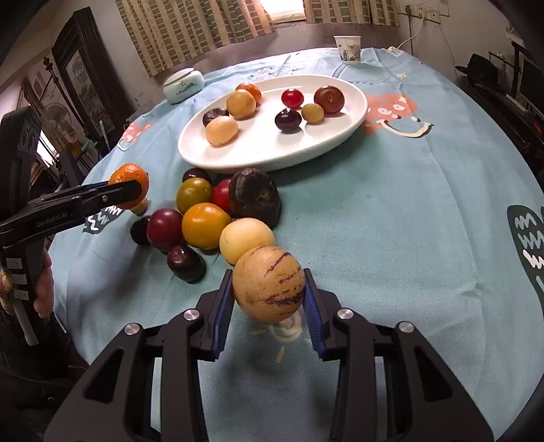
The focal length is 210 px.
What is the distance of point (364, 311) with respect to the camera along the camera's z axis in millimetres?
112

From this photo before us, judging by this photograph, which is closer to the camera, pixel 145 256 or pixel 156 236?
pixel 156 236

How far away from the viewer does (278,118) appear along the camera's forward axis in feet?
0.747

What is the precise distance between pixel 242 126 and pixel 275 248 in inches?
9.24

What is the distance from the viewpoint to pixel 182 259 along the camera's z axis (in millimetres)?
147

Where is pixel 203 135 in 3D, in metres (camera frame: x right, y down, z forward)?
(-0.101, -0.132, 0.288)

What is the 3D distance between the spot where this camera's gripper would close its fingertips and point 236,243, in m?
0.032

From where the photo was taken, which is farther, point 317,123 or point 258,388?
point 317,123

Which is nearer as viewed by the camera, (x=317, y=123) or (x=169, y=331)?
(x=169, y=331)

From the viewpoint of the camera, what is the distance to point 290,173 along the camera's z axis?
203mm

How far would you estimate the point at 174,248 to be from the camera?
0.153 meters

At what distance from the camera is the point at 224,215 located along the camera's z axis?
15.9 cm

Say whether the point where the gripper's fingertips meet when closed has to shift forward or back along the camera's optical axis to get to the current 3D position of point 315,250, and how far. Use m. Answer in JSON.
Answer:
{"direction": "forward", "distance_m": 0.020}

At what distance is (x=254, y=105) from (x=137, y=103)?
5.523 ft

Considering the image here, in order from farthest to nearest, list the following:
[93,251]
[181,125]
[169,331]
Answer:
[181,125] → [93,251] → [169,331]

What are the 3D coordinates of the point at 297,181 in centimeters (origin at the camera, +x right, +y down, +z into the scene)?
(2.7, -3.9, 19.4)

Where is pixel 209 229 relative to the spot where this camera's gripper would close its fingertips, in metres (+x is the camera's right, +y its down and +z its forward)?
(-0.046, -0.031, 0.023)

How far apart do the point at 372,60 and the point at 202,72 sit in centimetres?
111.1

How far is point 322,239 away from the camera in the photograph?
15.3 cm

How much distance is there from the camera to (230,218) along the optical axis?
0.164 m

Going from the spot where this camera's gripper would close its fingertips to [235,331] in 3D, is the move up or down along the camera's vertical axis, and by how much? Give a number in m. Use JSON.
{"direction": "down", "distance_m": 0.037}

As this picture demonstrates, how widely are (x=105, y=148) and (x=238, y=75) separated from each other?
1.616 meters

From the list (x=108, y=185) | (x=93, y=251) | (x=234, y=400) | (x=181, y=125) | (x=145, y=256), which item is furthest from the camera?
(x=181, y=125)

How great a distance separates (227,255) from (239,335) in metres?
0.055

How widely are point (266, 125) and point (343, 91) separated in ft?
0.415

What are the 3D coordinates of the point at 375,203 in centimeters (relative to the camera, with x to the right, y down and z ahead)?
(8.7, -1.5, 15.7)

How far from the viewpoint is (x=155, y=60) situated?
2.966 feet
